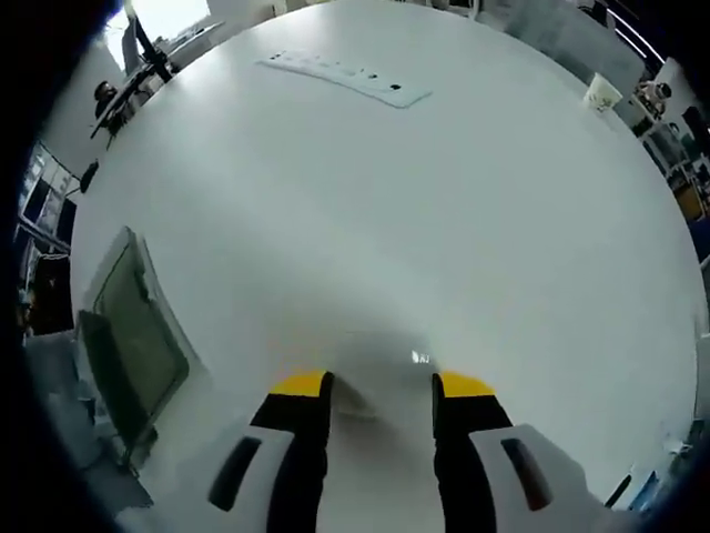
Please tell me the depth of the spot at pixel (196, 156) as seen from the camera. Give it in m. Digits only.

0.172

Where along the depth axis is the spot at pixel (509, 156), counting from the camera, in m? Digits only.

0.160

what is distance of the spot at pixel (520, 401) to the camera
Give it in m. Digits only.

0.113

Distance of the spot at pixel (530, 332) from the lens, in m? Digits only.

0.124

